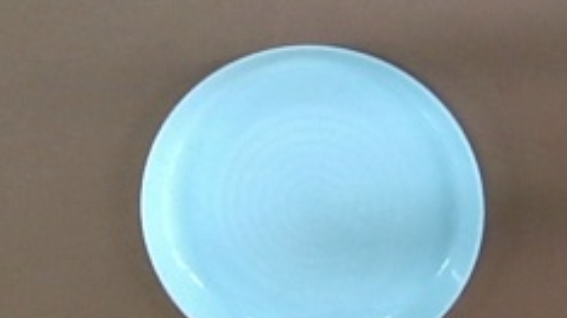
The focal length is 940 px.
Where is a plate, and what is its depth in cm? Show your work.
Pixel: (312, 181)
Edges: (141, 208), (483, 208)
Apparent size = 483 - 141 = 342 px
Actual size: about 18.6 cm
Depth = focal length * actual size / apparent size = 940 * 18.6 / 342 = 51.1 cm
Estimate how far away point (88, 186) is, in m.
0.51
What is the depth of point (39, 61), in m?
0.49
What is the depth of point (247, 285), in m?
0.53
